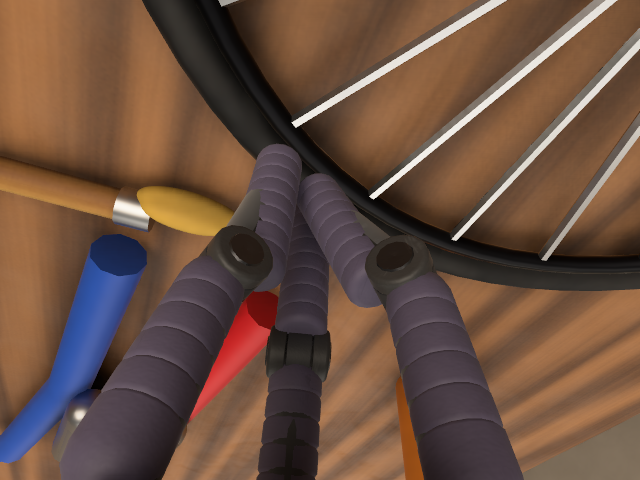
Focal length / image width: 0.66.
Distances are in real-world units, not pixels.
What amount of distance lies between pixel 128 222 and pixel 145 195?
1.7 cm

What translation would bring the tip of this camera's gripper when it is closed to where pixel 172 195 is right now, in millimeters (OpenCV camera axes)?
(-70, -11, 82)

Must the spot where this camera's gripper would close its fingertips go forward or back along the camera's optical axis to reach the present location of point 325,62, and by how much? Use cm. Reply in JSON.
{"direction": "forward", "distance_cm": 4.7}

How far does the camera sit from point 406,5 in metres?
0.162

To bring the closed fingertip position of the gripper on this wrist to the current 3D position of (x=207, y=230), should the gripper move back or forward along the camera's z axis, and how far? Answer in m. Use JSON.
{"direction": "forward", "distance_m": 0.084}

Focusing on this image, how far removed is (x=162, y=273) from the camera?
0.267m

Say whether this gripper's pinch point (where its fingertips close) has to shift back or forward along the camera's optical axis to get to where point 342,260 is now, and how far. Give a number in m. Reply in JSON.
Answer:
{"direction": "back", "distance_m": 0.031}

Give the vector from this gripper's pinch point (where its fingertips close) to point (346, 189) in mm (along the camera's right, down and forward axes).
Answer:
(14, -13, 69)

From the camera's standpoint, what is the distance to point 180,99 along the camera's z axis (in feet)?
0.621

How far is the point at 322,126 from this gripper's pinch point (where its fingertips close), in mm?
79

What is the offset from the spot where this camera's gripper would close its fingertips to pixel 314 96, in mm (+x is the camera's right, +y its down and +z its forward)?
(0, -52, 57)

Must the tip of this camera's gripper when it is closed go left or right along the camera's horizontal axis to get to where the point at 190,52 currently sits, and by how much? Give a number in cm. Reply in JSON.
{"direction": "left", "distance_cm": 4.5}

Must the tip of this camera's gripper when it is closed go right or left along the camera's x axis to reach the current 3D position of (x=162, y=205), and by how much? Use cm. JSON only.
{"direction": "left", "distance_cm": 7.4}

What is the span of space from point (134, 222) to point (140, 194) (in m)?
0.014

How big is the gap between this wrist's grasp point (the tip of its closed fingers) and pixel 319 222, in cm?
1.8

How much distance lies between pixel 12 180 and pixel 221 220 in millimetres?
98

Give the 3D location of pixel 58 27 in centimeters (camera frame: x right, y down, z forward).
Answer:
(-10.3, -8.4, 17.0)

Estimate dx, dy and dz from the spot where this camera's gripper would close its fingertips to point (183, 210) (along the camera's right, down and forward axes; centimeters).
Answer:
(-6.4, -0.4, 8.0)

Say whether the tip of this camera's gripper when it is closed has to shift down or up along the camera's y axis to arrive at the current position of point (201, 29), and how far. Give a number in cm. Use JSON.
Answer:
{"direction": "up", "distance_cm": 6.4}

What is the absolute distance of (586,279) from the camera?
237 mm
